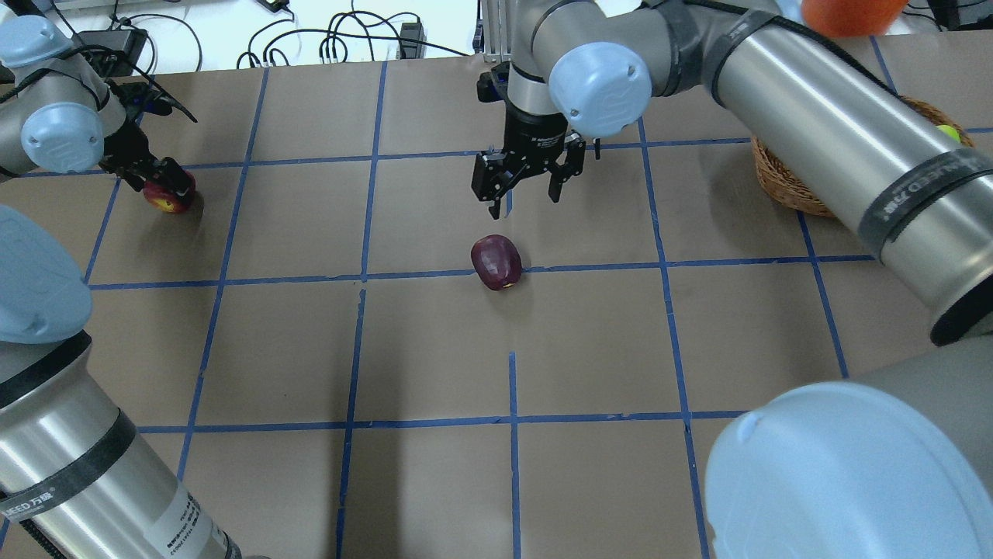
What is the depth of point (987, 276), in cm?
26.8
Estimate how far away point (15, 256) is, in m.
0.35
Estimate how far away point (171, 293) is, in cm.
90.4
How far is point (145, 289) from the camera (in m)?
0.91
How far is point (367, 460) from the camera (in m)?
0.77
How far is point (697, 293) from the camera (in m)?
0.85
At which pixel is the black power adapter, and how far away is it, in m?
(408, 50), 1.169 m
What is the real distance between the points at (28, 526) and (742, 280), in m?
0.88
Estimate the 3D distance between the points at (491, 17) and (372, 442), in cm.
75.1
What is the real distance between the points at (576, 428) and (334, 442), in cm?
35.1
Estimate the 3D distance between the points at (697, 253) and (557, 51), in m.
0.52
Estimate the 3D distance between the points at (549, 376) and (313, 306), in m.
0.40
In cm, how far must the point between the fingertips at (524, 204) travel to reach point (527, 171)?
8.5
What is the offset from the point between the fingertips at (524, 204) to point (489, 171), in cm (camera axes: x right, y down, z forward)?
-4.7, -2.7, -9.5
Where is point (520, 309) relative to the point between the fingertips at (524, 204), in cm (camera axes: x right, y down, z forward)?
0.0, 15.1, 10.2
